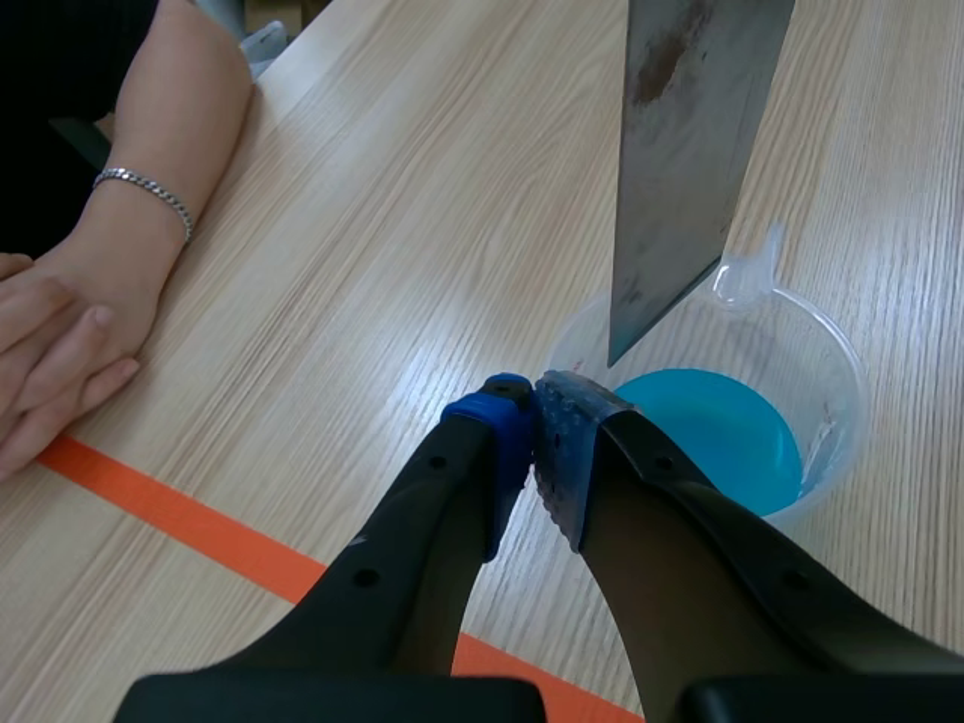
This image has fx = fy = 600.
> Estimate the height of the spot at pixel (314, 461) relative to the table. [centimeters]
It's 0.0 centimetres up.
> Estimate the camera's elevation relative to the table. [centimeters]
It's 24.6 centimetres up.
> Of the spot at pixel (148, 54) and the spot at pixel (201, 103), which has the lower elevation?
The spot at pixel (201, 103) is lower.
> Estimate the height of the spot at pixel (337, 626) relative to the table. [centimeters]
Its height is 18.7 centimetres.
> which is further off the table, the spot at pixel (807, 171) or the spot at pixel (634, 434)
The spot at pixel (634, 434) is higher.
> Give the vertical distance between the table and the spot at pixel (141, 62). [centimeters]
Its height is 7.0 centimetres.
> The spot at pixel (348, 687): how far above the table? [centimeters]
It's 20.0 centimetres up.
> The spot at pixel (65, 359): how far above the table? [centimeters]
It's 4.5 centimetres up.
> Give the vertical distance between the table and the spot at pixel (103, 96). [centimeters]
It's 5.2 centimetres up.
